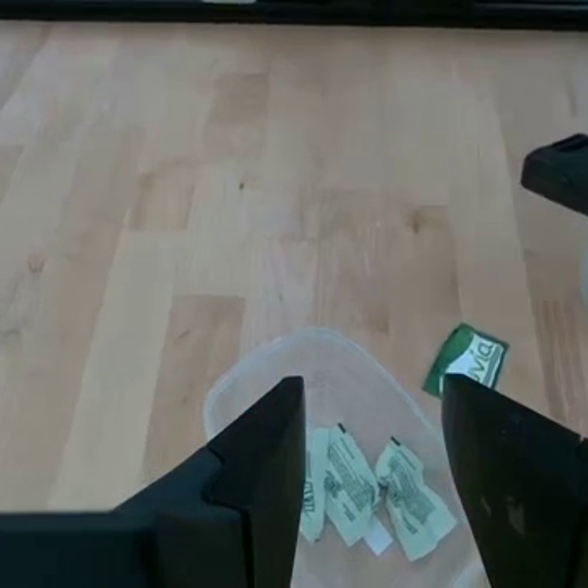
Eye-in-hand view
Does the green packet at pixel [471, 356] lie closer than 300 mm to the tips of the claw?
yes
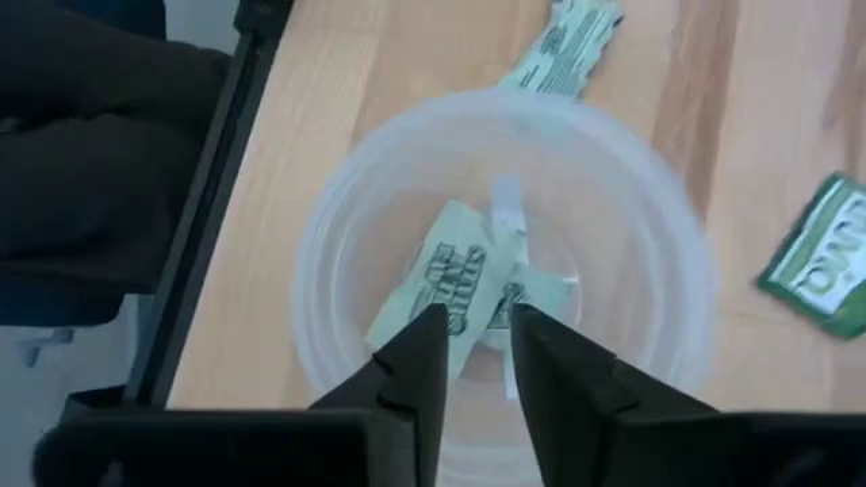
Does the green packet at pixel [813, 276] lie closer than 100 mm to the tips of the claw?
no
